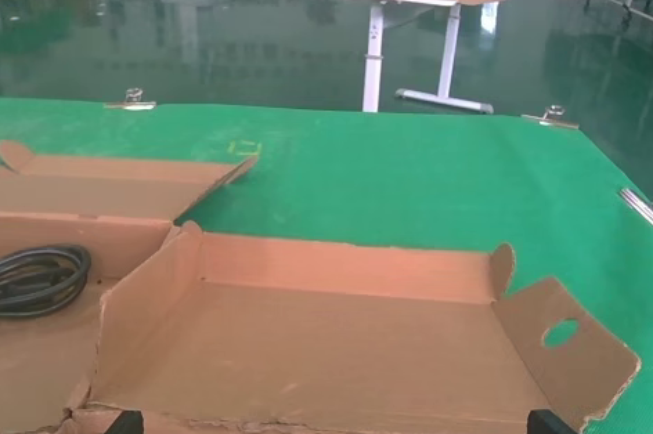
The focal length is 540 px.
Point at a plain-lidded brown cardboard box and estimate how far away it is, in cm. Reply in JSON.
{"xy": [309, 379], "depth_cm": 30.0}
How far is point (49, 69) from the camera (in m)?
2.876
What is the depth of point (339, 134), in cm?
66.9
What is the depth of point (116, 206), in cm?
43.5
